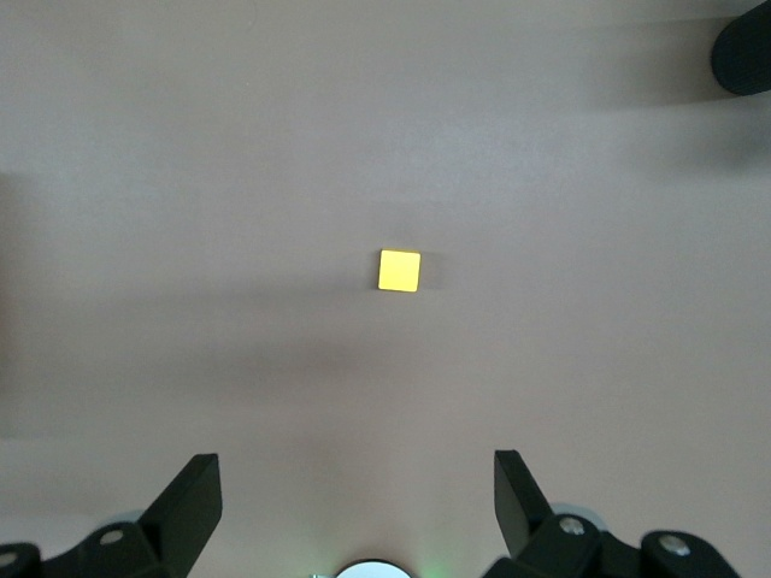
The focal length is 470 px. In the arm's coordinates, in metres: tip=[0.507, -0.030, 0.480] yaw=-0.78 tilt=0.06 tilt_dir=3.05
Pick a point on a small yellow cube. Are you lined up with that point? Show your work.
Small yellow cube: at (400, 265)
Spot straight below the gripper: (392, 284)
Error right in the picture ≈ 0.011 m
Error up in the picture ≈ 0.025 m
Picture right, in the arm's axes = (cos(yaw), sin(yaw)) = (cos(-0.78), sin(-0.78)) = (0.711, -0.703)
Picture up, in the arm's axes = (-sin(yaw), cos(yaw)) = (0.703, 0.711)
Move = error right × picture right + error up × picture up = 0.011 × (0.711, -0.703) + 0.025 × (0.703, 0.711) = (0.025, 0.010) m
Goal = tip + move = (0.507, -0.030) + (0.025, 0.010) = (0.532, -0.020) m
Length of the move = √(0.025² + 0.010²) = 0.027 m
Lined up (within 0.02 m)? 0.027 ≥ 0.02, so no
